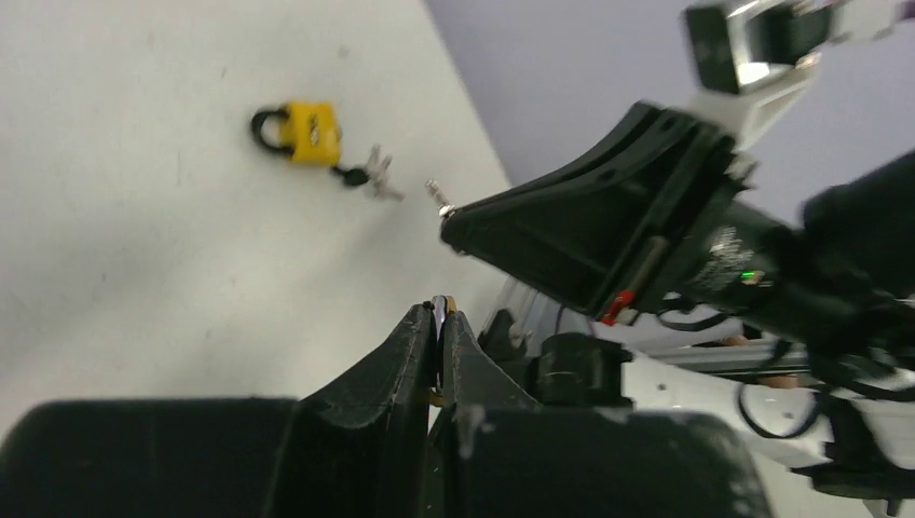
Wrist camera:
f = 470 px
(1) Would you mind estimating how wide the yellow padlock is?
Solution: The true width of the yellow padlock is 6.3 centimetres.
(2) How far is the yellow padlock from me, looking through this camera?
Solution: Relative to the camera, the yellow padlock sits at a depth of 34.5 centimetres.
